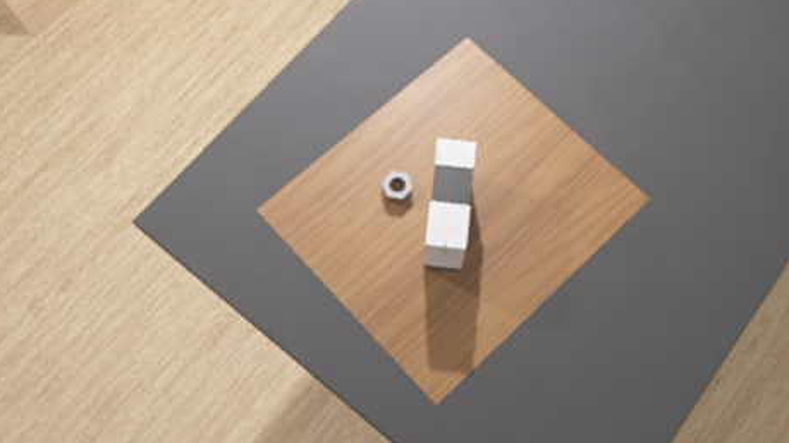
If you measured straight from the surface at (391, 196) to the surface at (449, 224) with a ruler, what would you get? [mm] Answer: about 132 millimeters
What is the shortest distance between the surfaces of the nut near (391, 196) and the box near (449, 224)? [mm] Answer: about 27 millimeters
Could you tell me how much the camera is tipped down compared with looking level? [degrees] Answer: about 70 deg
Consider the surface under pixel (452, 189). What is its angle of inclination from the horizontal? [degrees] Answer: about 0 deg
